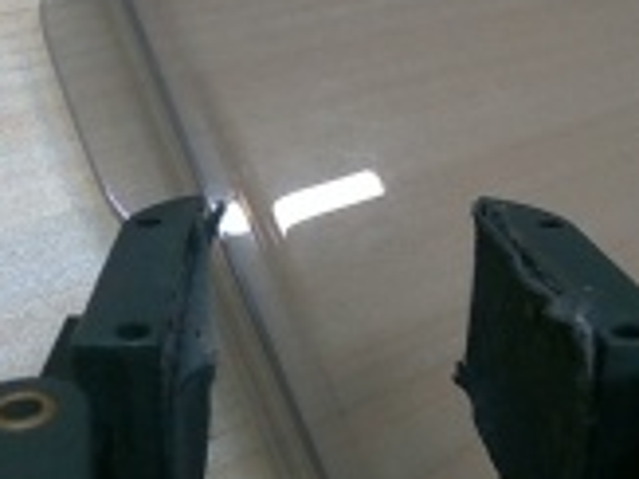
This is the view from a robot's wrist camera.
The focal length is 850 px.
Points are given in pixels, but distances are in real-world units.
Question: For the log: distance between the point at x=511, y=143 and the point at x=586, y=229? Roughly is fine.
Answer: 18 mm

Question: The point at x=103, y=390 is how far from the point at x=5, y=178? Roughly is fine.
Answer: 51 mm

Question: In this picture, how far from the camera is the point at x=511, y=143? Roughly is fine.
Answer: 137 mm

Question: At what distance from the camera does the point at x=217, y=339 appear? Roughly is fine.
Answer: 97 mm

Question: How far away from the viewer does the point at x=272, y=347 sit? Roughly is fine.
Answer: 99 mm

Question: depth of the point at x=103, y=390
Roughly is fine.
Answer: 70 mm

